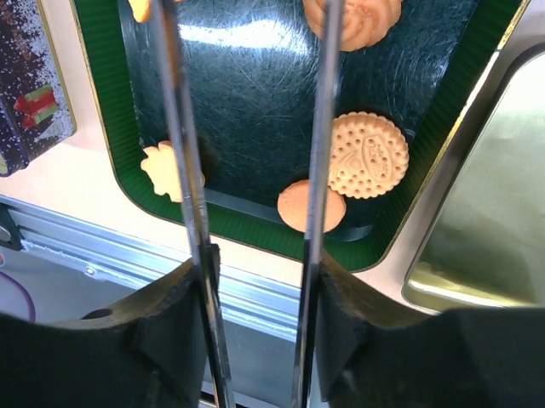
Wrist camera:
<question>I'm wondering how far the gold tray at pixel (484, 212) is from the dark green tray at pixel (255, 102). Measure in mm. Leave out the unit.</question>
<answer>141</answer>
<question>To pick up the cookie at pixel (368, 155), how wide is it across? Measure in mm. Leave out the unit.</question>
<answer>39</answer>
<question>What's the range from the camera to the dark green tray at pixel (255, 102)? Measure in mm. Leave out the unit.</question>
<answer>182</answer>
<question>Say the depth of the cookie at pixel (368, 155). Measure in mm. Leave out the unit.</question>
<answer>169</answer>
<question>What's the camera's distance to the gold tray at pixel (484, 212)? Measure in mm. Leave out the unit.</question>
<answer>186</answer>
